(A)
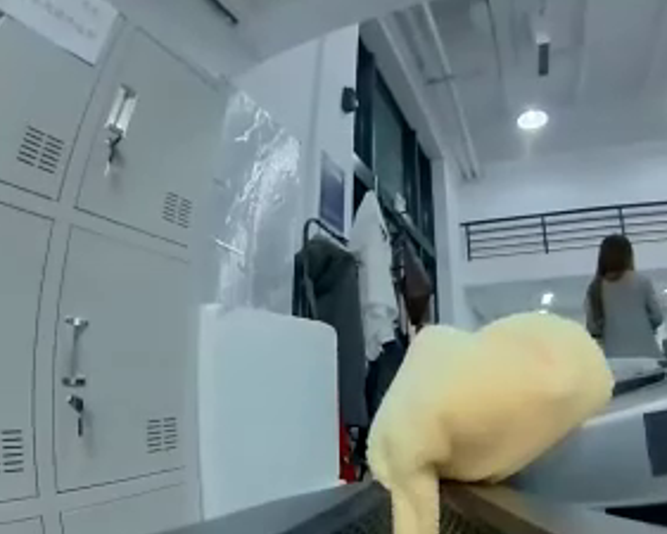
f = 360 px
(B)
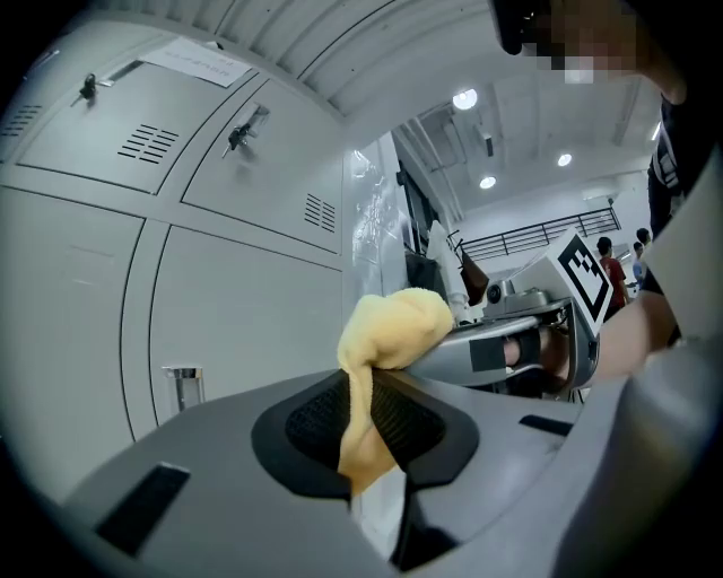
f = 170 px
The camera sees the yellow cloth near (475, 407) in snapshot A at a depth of 0.09 m.
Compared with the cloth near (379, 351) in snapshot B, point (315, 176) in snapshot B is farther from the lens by 0.20 m.
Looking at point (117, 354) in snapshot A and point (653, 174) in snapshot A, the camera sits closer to point (117, 354) in snapshot A.
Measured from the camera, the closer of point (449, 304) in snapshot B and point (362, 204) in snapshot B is point (362, 204) in snapshot B.
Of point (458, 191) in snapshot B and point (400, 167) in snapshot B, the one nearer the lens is point (400, 167) in snapshot B.
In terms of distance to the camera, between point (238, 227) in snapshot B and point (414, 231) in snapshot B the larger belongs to point (414, 231) in snapshot B.
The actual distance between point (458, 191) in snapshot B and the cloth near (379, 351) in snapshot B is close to 5.86 m.
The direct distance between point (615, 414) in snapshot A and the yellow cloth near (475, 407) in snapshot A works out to 0.04 m.
